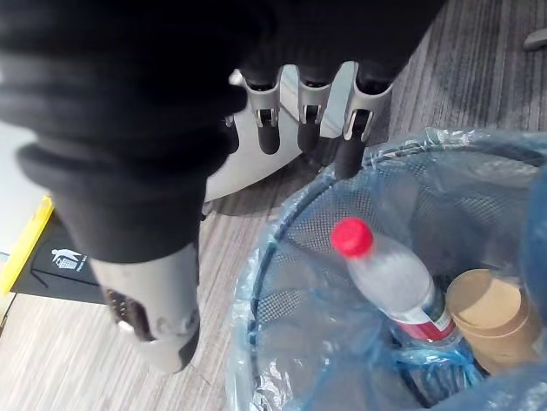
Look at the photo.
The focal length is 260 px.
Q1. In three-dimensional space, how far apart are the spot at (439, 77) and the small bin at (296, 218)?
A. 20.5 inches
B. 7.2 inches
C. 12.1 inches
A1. A

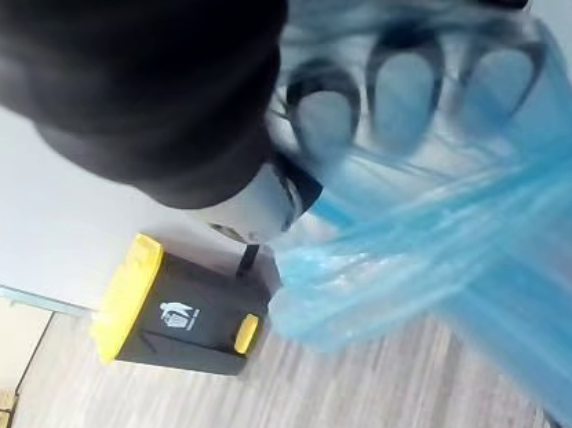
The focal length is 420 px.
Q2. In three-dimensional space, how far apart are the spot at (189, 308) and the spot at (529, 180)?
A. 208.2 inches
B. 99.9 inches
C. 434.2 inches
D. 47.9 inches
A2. D

